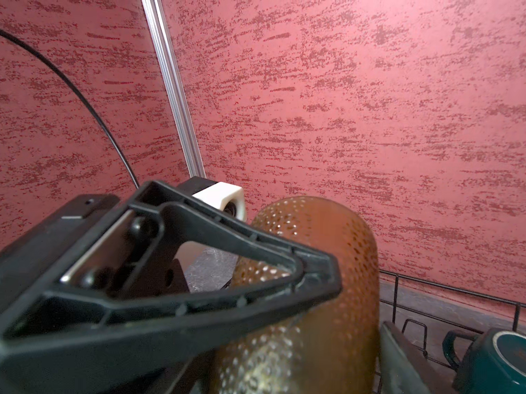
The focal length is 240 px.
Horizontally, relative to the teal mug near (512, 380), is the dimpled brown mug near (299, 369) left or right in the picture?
Left
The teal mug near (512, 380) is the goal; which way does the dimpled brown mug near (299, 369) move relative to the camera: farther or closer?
Farther
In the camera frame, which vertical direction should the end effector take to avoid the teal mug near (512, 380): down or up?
Up
